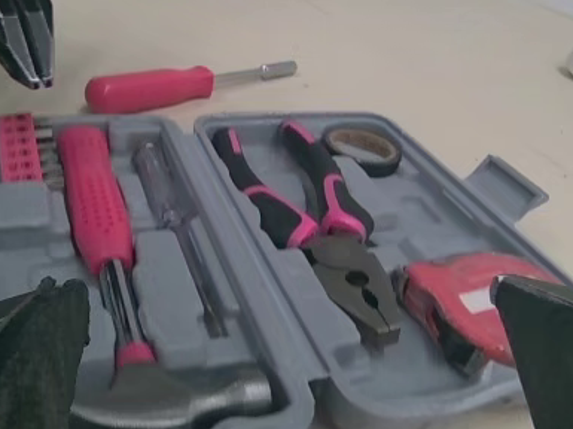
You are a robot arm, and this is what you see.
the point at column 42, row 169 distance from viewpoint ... 247 millimeters.
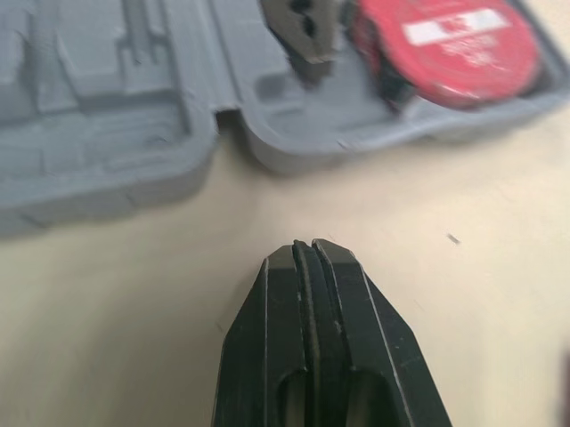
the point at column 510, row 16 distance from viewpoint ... 125 millimeters.
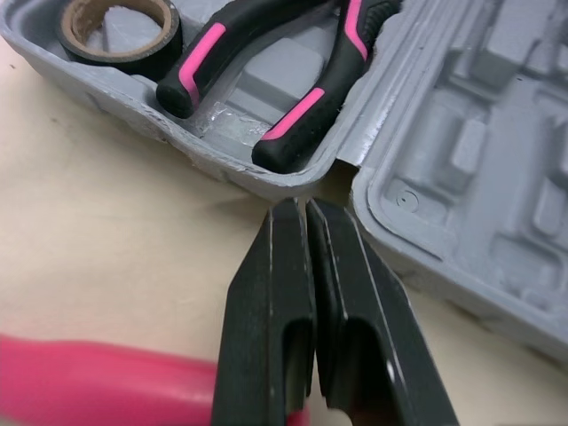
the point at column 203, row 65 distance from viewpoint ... 122 millimeters.
